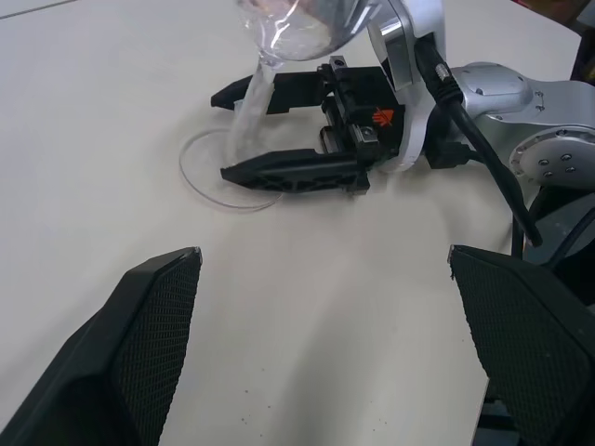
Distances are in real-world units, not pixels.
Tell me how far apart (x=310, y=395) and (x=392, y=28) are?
0.166 metres

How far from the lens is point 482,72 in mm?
223

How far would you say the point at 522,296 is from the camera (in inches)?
2.76

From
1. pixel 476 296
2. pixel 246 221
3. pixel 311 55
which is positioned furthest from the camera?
pixel 246 221

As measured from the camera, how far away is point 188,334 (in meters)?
0.088

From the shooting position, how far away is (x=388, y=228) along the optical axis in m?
0.224

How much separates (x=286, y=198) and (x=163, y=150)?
0.079 metres

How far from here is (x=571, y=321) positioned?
0.199ft

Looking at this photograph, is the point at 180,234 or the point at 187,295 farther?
the point at 180,234

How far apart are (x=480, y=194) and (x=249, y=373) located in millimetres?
203

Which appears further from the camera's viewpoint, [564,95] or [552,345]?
[564,95]

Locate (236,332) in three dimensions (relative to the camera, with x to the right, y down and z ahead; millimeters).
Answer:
(-28, 49, 167)

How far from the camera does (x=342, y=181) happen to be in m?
0.214

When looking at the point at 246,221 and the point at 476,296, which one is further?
the point at 246,221

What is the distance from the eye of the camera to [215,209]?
0.203 m

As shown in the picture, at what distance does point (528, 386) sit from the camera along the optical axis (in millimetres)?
69

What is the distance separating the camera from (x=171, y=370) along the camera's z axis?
76 millimetres

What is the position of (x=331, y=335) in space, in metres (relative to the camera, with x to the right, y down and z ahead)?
(0.016, 0.054, 0.178)

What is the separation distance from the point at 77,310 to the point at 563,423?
0.554ft

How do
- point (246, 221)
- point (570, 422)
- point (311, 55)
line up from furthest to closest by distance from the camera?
point (246, 221)
point (311, 55)
point (570, 422)

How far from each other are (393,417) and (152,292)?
0.139 meters

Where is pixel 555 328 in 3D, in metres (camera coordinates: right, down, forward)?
(0.044, 0.018, 0.062)
